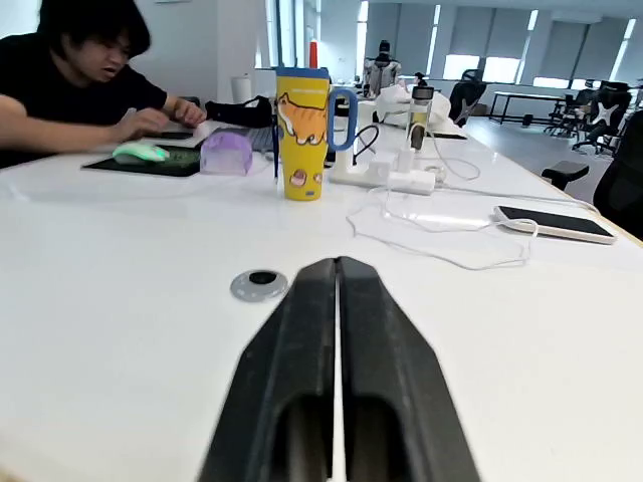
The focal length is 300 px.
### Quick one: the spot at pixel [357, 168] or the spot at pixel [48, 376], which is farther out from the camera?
the spot at pixel [357, 168]

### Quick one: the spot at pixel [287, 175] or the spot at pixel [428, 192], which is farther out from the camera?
the spot at pixel [428, 192]

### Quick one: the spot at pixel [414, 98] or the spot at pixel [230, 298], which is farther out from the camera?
the spot at pixel [414, 98]

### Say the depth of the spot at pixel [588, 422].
225 mm

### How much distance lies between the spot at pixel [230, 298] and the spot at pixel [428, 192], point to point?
491 mm

